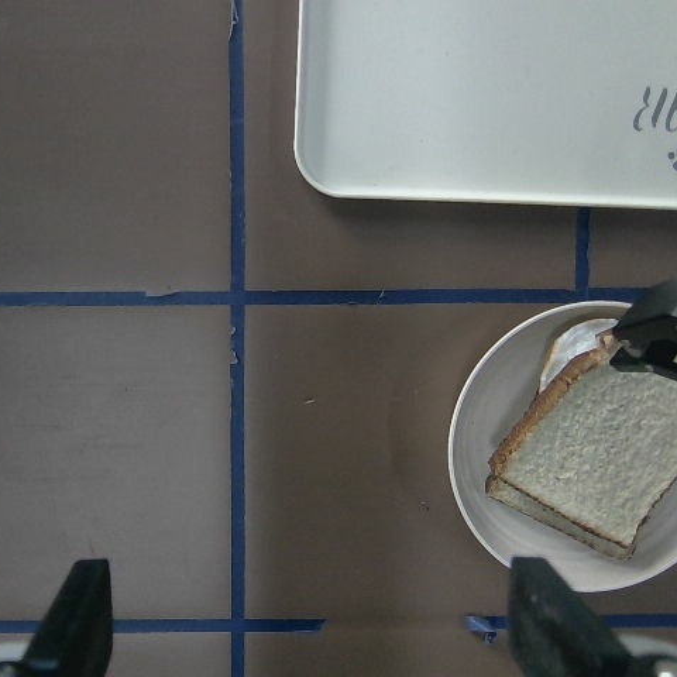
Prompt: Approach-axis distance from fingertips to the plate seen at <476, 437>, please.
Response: 29.5 centimeters more.

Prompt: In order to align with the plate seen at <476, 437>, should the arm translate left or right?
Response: Right, no doubt.

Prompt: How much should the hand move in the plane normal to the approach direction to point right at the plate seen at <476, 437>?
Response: Move 14.4 centimeters to the right and 4.2 centimeters down.

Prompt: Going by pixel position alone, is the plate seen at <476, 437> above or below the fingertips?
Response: In the photo, the plate seen at <476, 437> is above the fingertips.

